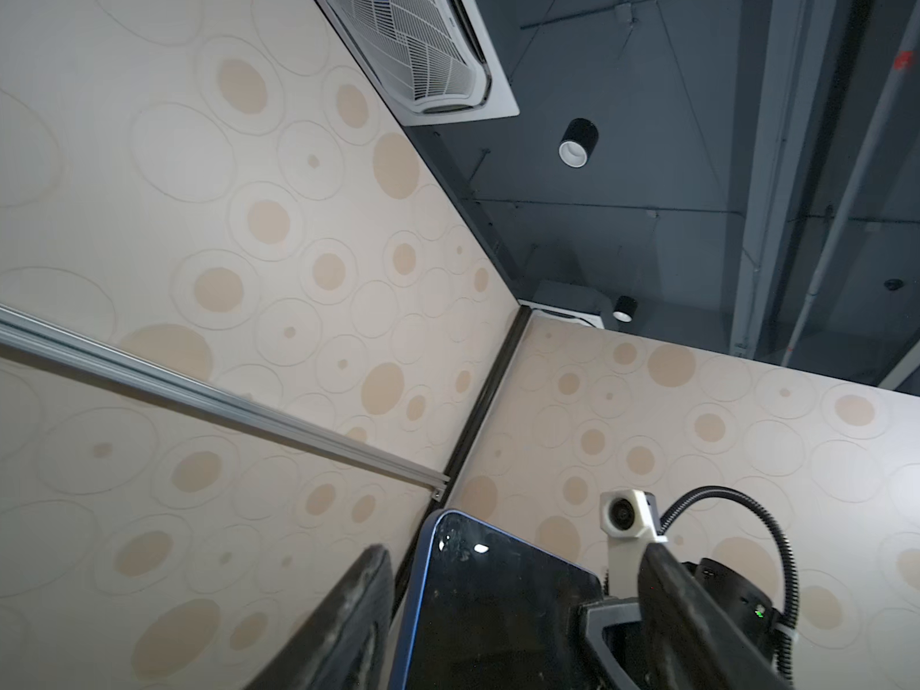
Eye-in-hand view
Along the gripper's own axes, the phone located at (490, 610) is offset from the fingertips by 1 cm to the left, 7 cm down and 3 cm forward.
